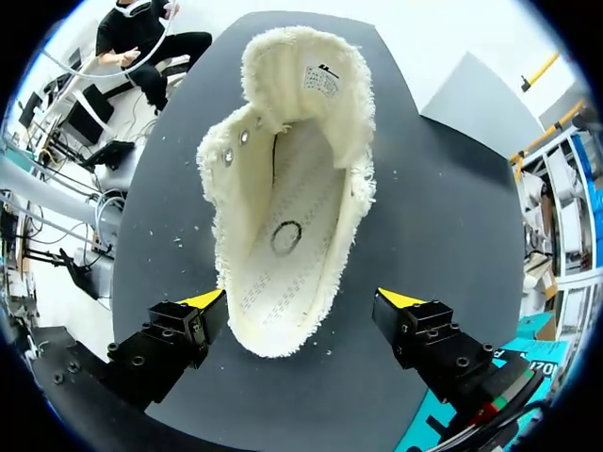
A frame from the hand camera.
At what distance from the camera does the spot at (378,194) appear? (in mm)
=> 194 millimeters
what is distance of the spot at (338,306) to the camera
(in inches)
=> 6.6 inches
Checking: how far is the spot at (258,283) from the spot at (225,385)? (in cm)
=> 12.2 centimeters
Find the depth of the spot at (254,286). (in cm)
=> 15.6 centimeters
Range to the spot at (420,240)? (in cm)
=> 18.7 centimeters
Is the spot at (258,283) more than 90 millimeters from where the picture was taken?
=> yes
